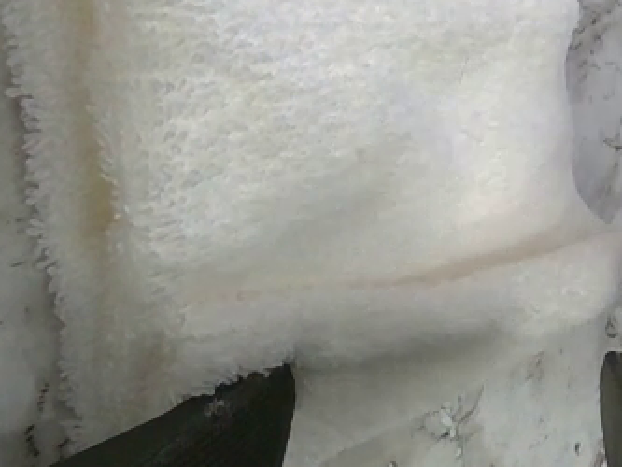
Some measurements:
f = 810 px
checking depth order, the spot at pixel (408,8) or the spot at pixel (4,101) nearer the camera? The spot at pixel (4,101)
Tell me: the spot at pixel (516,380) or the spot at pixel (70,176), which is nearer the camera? The spot at pixel (70,176)
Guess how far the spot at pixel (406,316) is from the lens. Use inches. 6.3in
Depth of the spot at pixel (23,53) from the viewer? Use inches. 4.8in
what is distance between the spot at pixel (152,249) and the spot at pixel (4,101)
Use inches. 1.1in
